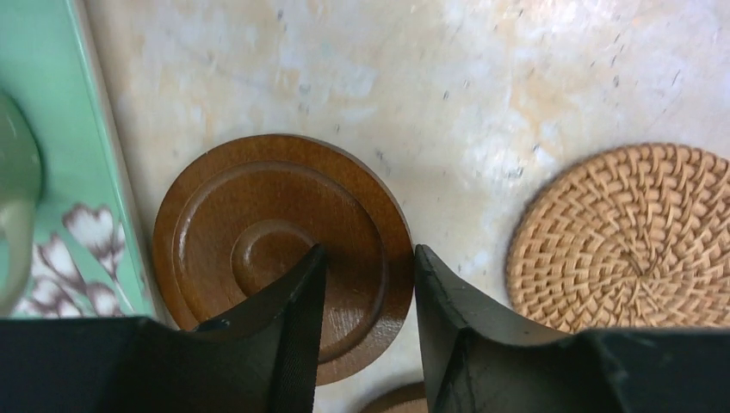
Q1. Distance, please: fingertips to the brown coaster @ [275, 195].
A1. ~4.4 centimetres

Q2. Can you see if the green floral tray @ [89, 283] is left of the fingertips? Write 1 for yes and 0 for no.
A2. 1

